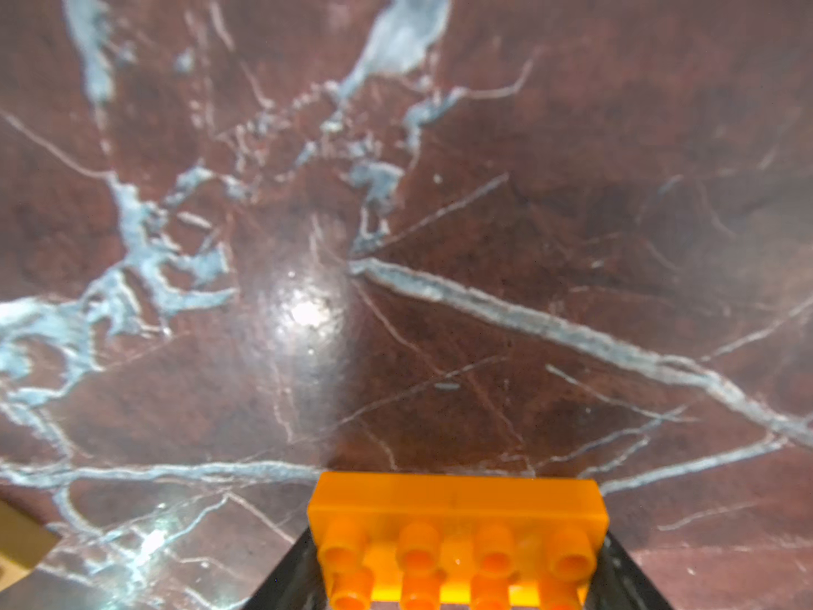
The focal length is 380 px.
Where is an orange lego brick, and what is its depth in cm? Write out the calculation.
Location: (422, 541)
Edge pixels: (316, 543), (596, 553)
Apparent size = sqrt((596 - 316)**2 + (553 - 543)**2) = 280 px
True size ~ 6.1 cm
Distance = focal length * true size / apparent size = 380 * 6.1 / 280 = 8.3 cm
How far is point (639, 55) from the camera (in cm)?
5.1
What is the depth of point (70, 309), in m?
0.073
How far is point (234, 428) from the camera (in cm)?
8.5
